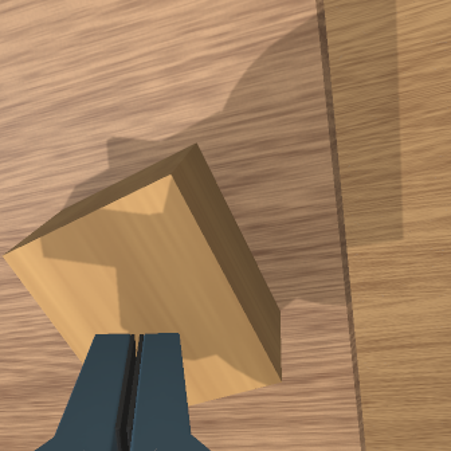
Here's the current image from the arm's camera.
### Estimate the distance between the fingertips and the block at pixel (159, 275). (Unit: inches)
About 0.9 inches.

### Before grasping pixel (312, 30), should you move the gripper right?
yes

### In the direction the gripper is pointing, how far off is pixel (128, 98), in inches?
Approx. 1.9 inches.

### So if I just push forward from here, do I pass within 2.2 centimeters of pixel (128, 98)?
no

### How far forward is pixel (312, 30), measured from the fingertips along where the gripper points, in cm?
3.9 centimeters along the approach axis.

